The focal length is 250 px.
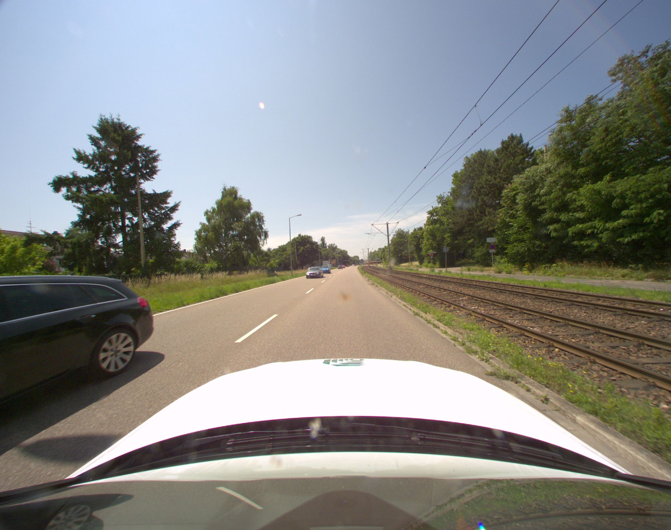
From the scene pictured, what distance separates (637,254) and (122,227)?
41.7 meters

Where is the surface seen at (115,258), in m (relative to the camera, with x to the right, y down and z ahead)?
(-21.59, -0.47, 24.11)

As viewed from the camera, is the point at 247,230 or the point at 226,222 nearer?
the point at 247,230

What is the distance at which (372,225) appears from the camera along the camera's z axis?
36.4 meters

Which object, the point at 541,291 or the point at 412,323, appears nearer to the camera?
the point at 412,323

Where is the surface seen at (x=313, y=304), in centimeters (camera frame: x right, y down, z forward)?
(-101, 155, 962)

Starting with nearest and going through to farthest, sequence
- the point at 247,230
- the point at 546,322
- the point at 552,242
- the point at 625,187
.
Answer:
the point at 546,322, the point at 625,187, the point at 552,242, the point at 247,230

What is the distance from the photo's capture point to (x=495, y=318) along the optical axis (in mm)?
6264

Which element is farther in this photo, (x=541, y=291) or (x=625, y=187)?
(x=625, y=187)

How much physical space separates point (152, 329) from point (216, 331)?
1564mm

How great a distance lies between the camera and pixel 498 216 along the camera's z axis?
25.5m

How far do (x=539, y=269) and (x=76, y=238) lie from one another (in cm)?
4127

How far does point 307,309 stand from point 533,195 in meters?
21.5

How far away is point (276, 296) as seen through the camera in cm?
1283

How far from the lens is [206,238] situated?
126 ft

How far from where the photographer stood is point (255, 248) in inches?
1500

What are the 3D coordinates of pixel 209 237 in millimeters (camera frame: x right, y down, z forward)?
(-20895, -4135, 40017)

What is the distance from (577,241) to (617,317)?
50.4ft

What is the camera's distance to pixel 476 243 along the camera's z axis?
32.9m

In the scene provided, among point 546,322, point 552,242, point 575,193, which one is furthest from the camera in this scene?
point 552,242

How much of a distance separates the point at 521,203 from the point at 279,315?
73.3ft

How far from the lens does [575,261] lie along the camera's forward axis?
20.0 m

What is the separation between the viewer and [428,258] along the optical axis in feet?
181
